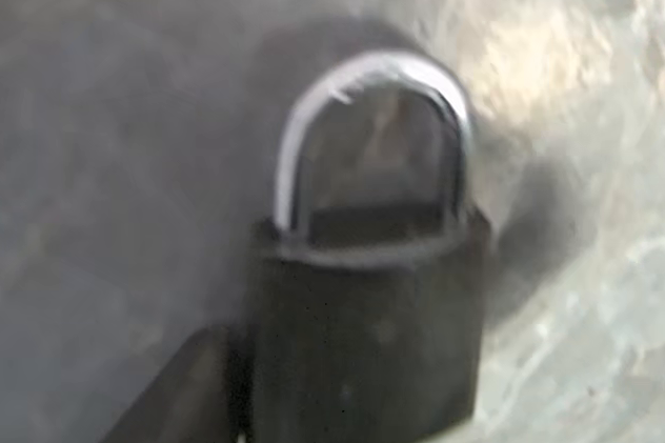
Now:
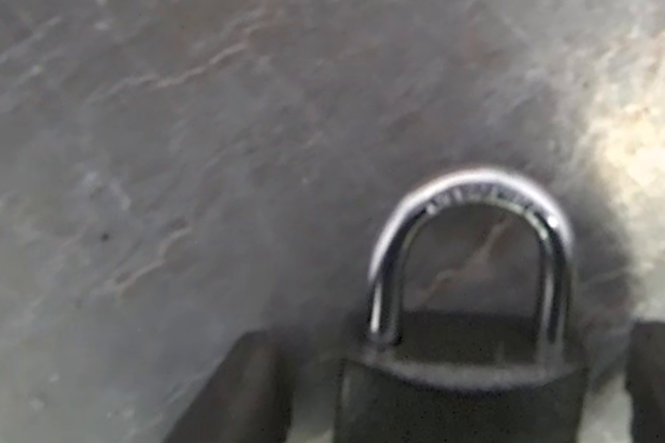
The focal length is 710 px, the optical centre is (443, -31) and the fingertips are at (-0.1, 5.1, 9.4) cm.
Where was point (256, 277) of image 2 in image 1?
[147, 234]
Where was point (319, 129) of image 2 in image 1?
[181, 66]
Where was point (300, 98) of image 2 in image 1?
[154, 38]
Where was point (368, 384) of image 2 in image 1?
[285, 279]
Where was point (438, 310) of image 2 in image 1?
[344, 209]
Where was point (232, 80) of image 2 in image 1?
[74, 37]
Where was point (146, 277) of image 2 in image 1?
[24, 269]
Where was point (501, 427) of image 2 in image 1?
[419, 297]
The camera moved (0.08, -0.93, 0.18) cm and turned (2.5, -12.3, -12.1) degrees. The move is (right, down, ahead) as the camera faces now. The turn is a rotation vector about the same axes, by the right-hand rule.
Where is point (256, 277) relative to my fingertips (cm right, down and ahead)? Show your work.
In image 1: (147, 234)
Lens distortion: small
Corrected for the turn = (147, 234) rotated by (-2.5, 12.3, 12.1) degrees = (261, 201)
Disparity in y = 201 − 277 = -76 px
Pixels from centre = 201 − (-31) = 232 px
Depth = (focal length × move down − pixels from centre × move ahead) / disparity = (710 × (-0.93) − 232 × 0.18) / (-76) = (-660.3 − 41.76) / (-76) = -702.06 / (-76) = 9.2 cm
Right of the camera ≈ -2.4 cm
Down from the camera ≈ 3.7 cm
Offset = (right, down, depth) − fingertips = (-2.4, 3.7, 9.2) − (-0.1, 5.1, 9.4) = (-2.3, -1.4, -0.2) cm
Between the fingers? maybe
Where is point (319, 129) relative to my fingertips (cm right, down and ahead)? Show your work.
In image 1: (181, 66)
Lens distortion: small
Corrected for the turn = (181, 66) rotated by (-2.5, 12.3, 12.1) degrees = (325, 53)
Disparity in y = 53 − 129 = -76 px
Pixels from centre = 53 − (-31) = 84 px
Depth = (focal length × move down − pixels from centre × move ahead) / disparity = (710 × (-0.93) − 84 × 0.18) / (-76) = (-660.3 − 15.12) / (-76) = -675.42 / (-76) = 8.9 cm
Right of the camera = (x − centre x) × depth / focal length = (319 − 443) × 8.9 / 710 = -1.6 cm
Down from the camera = (y − centre y) × depth / focal length = (129 − (-31)) × 8.9 / 710 = 2.0 cm
Offset = (right, down, depth) − fingertips = (-1.6, 2.0, 8.9) − (-0.1, 5.1, 9.4) = (-1.5, -3.1, -0.5) cm
Between the fingers? no
